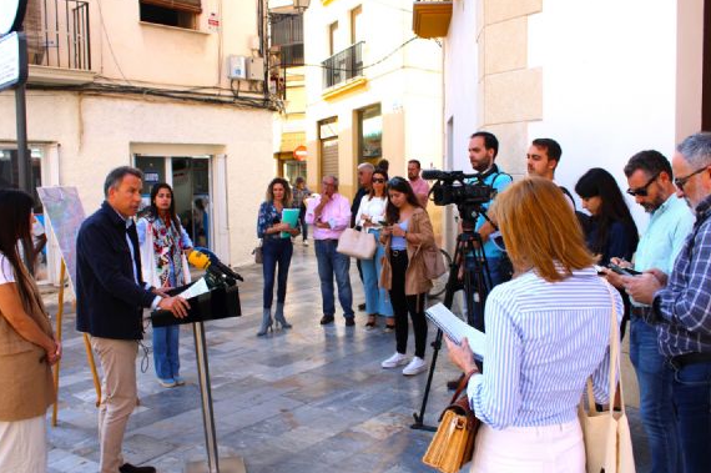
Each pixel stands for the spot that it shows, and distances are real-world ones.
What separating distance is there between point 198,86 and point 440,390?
302 inches

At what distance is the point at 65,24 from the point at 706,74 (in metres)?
8.46

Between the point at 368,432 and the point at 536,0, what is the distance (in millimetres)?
3586

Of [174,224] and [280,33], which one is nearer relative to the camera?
[174,224]

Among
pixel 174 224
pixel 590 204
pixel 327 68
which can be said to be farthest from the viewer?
pixel 327 68

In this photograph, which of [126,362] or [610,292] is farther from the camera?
[126,362]

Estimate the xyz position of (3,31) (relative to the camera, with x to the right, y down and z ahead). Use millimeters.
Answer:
(-2428, -1410, 4591)

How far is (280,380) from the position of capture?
19.0ft

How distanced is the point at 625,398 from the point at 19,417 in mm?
3952

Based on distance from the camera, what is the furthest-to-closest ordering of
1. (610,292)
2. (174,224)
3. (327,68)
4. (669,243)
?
(327,68) > (174,224) > (669,243) > (610,292)

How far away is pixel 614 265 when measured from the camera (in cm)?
307

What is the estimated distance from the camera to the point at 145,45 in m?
10.5

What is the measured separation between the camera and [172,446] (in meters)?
4.42

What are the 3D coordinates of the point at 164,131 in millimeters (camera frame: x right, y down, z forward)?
(-3099, -1695, 10786)

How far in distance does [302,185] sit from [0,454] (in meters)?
15.7

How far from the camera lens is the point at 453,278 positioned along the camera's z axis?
15.0 ft

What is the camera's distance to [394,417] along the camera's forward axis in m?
4.77

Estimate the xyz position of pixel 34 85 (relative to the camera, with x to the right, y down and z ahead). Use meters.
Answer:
(-4.46, -2.10, 9.25)

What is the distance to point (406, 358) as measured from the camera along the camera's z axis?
6125 millimetres

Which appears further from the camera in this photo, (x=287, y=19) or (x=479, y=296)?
(x=287, y=19)

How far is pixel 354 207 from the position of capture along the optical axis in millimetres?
8064

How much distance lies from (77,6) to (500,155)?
6941mm

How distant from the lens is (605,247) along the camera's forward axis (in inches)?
149
